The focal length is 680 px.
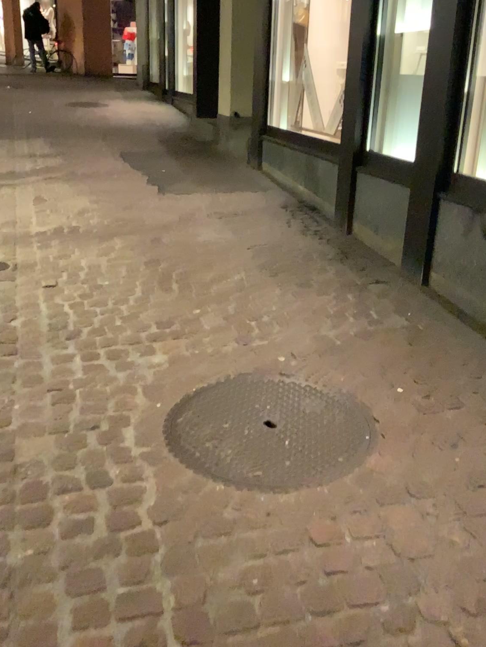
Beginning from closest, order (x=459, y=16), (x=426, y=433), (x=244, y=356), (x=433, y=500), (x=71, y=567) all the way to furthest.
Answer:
1. (x=71, y=567)
2. (x=433, y=500)
3. (x=426, y=433)
4. (x=244, y=356)
5. (x=459, y=16)

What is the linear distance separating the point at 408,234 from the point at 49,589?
275 cm

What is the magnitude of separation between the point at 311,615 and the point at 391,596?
207 millimetres

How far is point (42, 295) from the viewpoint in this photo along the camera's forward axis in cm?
335

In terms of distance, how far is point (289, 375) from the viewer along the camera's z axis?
268 centimetres

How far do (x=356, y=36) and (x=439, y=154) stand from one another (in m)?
1.23

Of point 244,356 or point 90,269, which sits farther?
point 90,269

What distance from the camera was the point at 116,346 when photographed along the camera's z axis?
2.87 metres

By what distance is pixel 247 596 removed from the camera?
165 cm

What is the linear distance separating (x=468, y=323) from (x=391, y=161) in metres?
1.33

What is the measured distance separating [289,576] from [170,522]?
14.7 inches

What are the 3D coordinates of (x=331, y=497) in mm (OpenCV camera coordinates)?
(259, 510, 2004)

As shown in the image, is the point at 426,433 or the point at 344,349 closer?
the point at 426,433

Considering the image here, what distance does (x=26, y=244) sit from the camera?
410cm

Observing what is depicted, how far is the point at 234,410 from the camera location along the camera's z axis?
2.45 meters

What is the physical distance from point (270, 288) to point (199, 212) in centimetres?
156

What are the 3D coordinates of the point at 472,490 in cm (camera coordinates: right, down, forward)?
(68, 50, 203)

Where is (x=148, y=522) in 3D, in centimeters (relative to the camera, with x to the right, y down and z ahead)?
(-26, 55, 189)

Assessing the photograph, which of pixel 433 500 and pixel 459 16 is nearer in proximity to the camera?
pixel 433 500

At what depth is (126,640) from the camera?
5.03 ft

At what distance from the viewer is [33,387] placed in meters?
2.53

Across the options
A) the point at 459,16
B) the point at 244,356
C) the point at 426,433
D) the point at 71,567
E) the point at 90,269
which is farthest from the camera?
the point at 90,269

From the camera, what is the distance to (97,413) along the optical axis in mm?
2399
